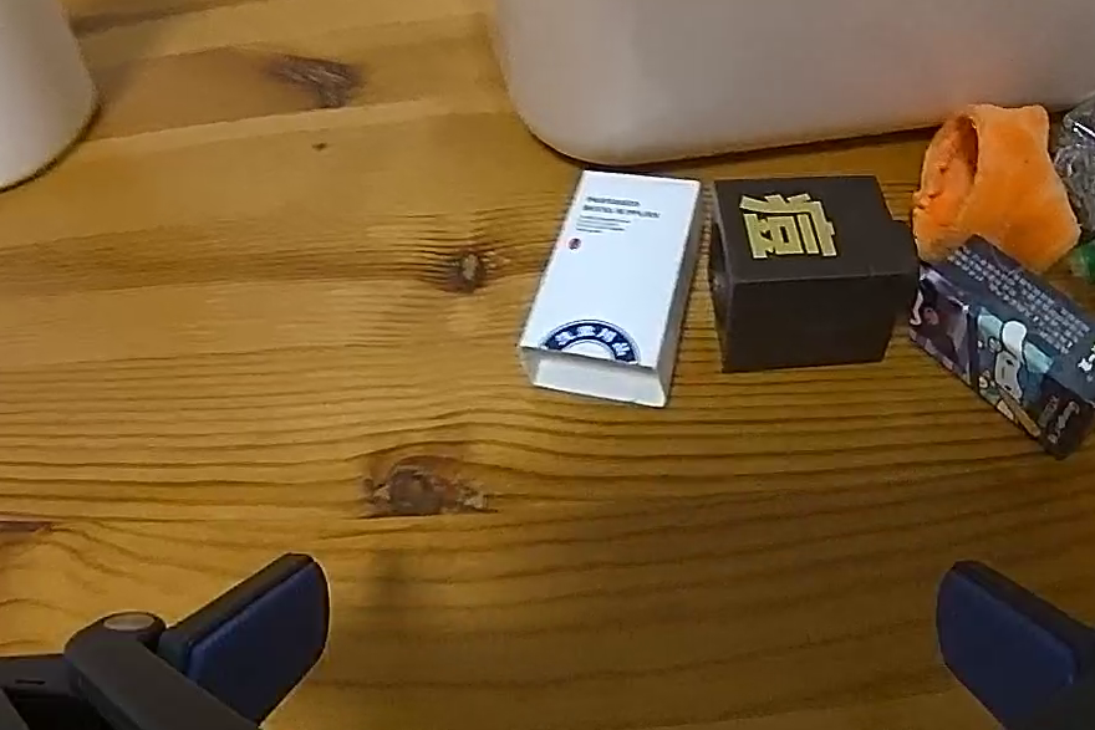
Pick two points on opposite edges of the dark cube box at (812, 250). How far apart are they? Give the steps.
Real size: about 4.4 cm
Edges: (810, 176), (817, 365)
Apparent size = sqrt((817 - 810)^2 + (365 - 176)^2) = 189 px
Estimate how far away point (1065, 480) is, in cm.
19.8
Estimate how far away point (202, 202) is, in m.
0.26
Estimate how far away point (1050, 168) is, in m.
0.22
